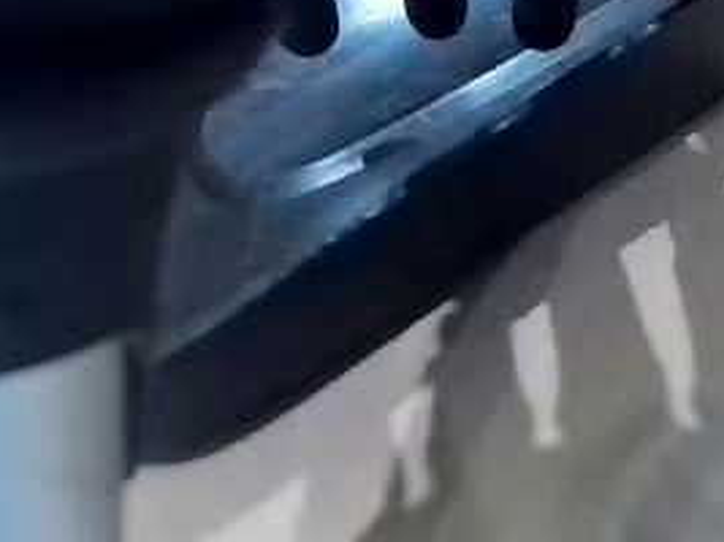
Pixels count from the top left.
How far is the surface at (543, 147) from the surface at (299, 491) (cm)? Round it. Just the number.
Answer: 9
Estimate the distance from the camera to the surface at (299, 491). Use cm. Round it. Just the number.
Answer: 18
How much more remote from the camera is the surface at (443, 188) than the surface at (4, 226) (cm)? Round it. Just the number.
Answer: 12
